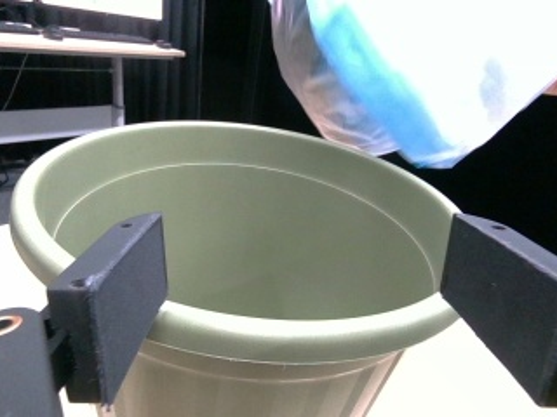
am i right that the spot at pixel column 510, row 238 is further from camera than the spot at pixel column 315, row 325
Yes or no? -> no
how far is it the spot at pixel column 169, row 350 to the spot at pixel column 510, row 238
Answer in a sentence. -> As the crow flies, the spot at pixel column 169, row 350 to the spot at pixel column 510, row 238 is 4.1 in.
what depth is the spot at pixel column 342, row 358 at
Answer in a sentence. -> The spot at pixel column 342, row 358 sits 4.3 in from the camera.
what is distance of the spot at pixel column 103, row 70 to the camera
Answer in a sentence. -> The spot at pixel column 103, row 70 has a depth from the camera of 77.7 in.
Is the spot at pixel column 169, row 350 less than 10 in out from the lens? Yes or no? -> yes
In this photo, does the spot at pixel column 270, row 119 lie less than 100 in from the point the shot was taken from? Yes or no? -> yes
Now find how far the spot at pixel column 103, row 70 is from the spot at pixel column 315, row 325. Answer in a sentence. -> As the crow flies, the spot at pixel column 315, row 325 to the spot at pixel column 103, row 70 is 87.5 in.
